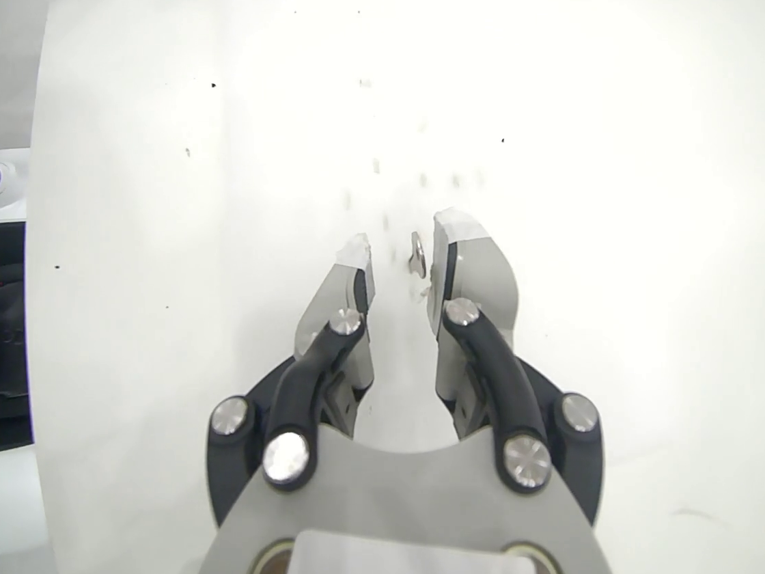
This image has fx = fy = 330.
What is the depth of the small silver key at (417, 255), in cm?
15.7
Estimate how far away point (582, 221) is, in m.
0.165
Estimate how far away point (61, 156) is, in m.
0.158
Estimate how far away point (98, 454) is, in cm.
13.1
